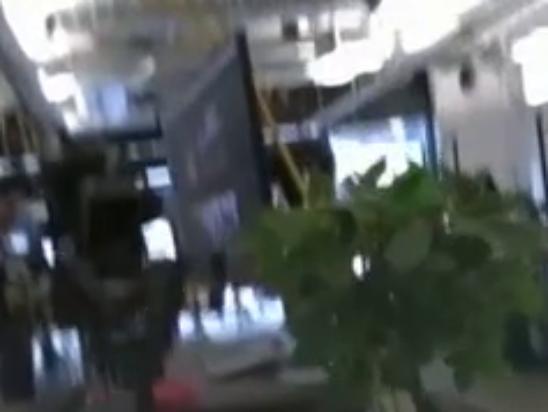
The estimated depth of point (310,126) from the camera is 477.0 centimetres.
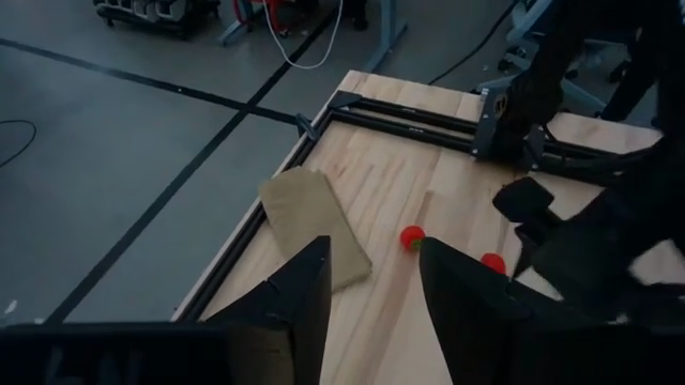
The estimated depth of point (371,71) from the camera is 242.1 centimetres.
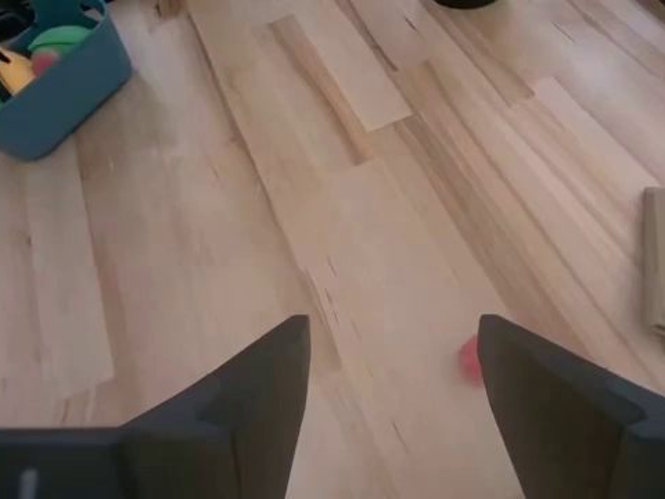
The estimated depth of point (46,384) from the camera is 30.7 centimetres.
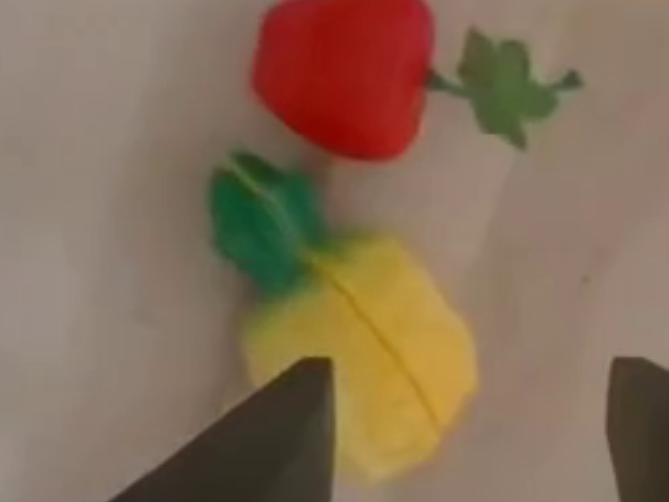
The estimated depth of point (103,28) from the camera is 20.9 centimetres.
